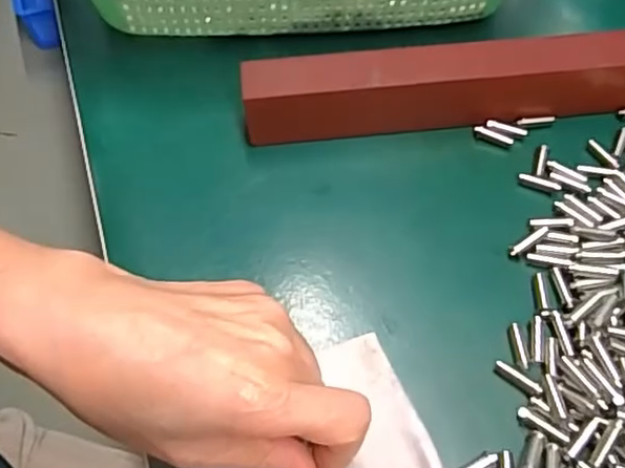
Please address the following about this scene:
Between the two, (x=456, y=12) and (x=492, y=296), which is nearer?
(x=492, y=296)

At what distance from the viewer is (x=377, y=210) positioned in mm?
318

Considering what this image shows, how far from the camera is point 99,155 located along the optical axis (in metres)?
0.344

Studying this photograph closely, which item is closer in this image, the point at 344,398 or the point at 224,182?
the point at 344,398

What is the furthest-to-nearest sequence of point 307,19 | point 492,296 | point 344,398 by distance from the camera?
point 307,19 > point 492,296 > point 344,398

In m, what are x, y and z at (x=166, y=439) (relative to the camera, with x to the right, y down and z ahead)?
(-0.048, 0.068, 0.221)

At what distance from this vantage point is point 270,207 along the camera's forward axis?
1.063 ft

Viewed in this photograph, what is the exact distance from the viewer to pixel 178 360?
0.217 m

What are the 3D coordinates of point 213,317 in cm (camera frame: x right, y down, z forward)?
(-3.4, 2.9, 23.0)

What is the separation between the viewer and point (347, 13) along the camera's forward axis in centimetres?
36.1

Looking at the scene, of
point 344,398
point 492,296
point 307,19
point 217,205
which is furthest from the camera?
point 307,19

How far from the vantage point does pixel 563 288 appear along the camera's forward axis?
0.953 feet

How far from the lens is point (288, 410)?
8.41 inches

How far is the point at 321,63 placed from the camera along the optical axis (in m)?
0.320

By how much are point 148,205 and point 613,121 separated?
25.3 centimetres

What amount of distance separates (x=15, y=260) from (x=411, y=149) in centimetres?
19.7

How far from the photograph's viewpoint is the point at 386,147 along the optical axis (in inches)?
13.41

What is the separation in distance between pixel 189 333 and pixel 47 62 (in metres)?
1.475

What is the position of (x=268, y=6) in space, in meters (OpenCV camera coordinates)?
(-0.024, -0.126, 0.351)

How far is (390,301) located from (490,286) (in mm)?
46

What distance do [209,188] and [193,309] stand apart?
0.113 m

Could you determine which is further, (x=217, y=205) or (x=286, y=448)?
(x=217, y=205)

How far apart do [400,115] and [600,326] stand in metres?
0.142
